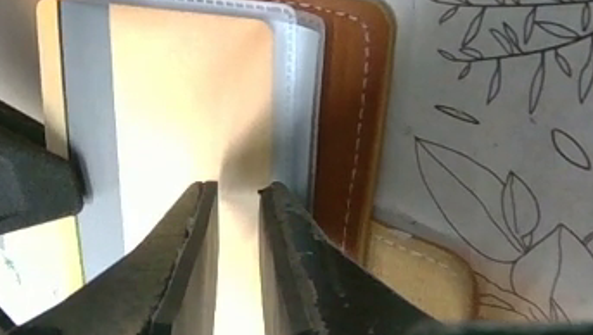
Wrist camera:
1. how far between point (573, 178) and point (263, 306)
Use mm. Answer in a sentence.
The Euclidean distance from point (573, 178) to point (263, 306) measures 75 millimetres.
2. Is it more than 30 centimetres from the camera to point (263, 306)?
no
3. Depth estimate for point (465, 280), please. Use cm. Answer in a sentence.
Point (465, 280) is at a depth of 14 centimetres.
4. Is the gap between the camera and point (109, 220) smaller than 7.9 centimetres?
no
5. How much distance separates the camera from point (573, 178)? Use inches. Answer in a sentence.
In camera coordinates, point (573, 178) has a depth of 5 inches.
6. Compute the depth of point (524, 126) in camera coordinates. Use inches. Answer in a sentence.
The range from the camera to point (524, 126) is 5 inches.
